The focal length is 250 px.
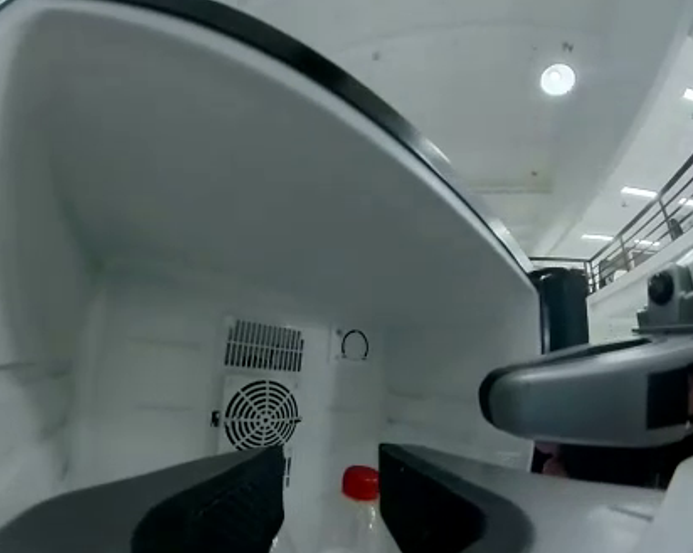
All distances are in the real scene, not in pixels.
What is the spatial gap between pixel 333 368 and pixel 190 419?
0.567 ft

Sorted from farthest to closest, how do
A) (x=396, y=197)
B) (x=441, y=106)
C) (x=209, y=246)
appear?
(x=441, y=106)
(x=209, y=246)
(x=396, y=197)

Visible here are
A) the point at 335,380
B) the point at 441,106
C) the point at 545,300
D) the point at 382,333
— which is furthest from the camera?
the point at 441,106

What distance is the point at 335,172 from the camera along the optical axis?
0.109 metres

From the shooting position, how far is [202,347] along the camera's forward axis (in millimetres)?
215

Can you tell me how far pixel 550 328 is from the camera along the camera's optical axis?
223 mm

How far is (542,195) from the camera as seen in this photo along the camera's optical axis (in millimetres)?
5735

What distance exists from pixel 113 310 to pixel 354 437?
0.311 m

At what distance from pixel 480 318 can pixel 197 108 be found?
0.294 m

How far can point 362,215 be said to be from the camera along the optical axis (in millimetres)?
137

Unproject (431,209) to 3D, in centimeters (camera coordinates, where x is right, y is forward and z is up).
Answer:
(4.3, 12.8, 3.5)

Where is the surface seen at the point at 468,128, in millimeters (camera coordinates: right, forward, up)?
(2479, 4763, 3115)

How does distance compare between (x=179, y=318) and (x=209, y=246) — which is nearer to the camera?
(x=209, y=246)

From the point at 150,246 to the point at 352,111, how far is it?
0.575 feet

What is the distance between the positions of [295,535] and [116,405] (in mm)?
256

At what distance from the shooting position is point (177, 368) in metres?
0.195

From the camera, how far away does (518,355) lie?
0.719ft

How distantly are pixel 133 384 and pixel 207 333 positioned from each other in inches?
3.27

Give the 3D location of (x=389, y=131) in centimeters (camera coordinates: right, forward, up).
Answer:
(1.8, 10.2, 6.1)

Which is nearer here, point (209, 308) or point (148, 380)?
point (148, 380)

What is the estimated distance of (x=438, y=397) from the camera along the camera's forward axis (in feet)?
0.881

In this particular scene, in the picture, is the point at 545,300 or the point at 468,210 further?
the point at 545,300

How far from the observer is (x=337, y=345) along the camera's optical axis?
31.2 centimetres
